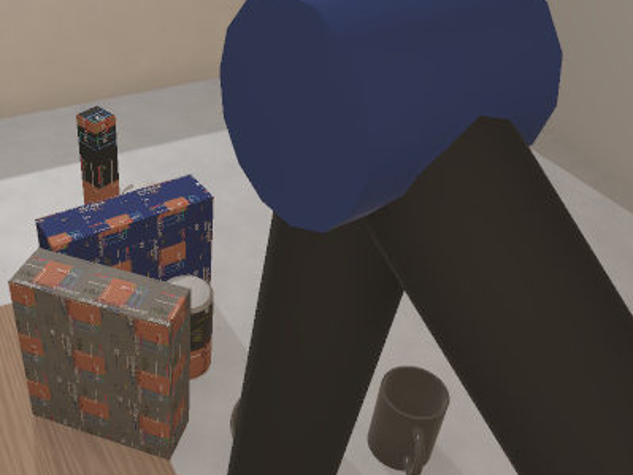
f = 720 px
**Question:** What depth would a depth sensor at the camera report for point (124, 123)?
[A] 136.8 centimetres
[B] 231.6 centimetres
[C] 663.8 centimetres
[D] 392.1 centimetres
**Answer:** A

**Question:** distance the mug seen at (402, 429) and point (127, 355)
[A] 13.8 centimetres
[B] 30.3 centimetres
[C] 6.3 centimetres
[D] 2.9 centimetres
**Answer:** B

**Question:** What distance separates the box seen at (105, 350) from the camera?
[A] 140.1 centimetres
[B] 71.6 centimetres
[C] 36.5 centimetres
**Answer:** B

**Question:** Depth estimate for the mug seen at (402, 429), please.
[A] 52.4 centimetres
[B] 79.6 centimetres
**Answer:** B

